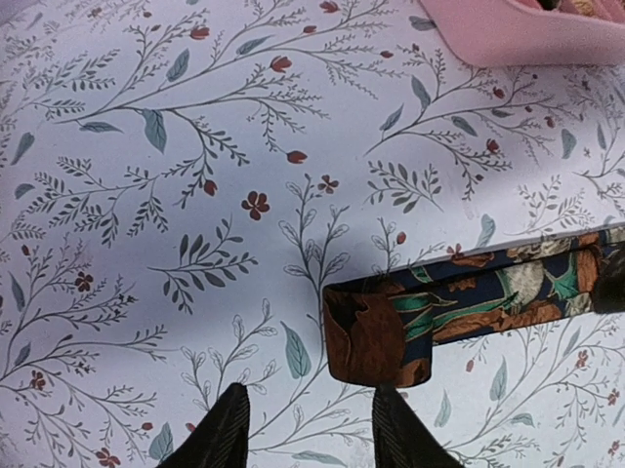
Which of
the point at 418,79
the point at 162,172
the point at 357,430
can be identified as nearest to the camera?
the point at 357,430

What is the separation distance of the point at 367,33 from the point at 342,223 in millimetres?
154

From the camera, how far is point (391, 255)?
0.198 meters

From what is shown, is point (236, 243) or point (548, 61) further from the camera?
point (548, 61)

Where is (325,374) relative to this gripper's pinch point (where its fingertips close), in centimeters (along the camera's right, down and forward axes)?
(0.9, 3.4, 9.0)

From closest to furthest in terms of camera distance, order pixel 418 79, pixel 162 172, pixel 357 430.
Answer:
1. pixel 357 430
2. pixel 162 172
3. pixel 418 79

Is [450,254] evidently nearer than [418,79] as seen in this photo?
Yes

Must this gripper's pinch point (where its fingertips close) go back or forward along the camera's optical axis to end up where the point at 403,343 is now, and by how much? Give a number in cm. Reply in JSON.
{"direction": "forward", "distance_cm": 4.1}

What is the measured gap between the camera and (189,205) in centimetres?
19.7

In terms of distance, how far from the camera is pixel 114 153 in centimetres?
20.0

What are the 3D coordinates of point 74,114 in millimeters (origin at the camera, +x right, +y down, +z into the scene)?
(-183, -89, 204)

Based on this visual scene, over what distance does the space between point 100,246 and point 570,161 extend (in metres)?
0.367

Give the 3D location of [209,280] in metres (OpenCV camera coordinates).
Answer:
(-0.059, 0.030, 0.190)

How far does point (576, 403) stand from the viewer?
185mm

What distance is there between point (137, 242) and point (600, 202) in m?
0.366

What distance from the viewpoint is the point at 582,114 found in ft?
0.755

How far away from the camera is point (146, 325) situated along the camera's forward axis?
18.3 centimetres

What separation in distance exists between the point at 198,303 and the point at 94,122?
15.6 cm

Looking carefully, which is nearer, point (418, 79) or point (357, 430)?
point (357, 430)

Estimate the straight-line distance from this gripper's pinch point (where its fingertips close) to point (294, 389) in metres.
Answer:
0.098

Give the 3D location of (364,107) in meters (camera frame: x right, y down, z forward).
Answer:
(0.037, -0.083, 0.214)

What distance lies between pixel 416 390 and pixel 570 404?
0.149 metres

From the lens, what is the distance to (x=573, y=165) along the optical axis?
0.718 feet

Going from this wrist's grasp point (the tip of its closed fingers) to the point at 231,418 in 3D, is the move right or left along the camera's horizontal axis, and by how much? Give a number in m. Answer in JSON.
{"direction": "left", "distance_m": 0.020}

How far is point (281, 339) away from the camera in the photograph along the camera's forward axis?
7.32 inches

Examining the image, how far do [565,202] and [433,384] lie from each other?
177 mm

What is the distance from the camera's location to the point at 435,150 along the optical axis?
0.694ft
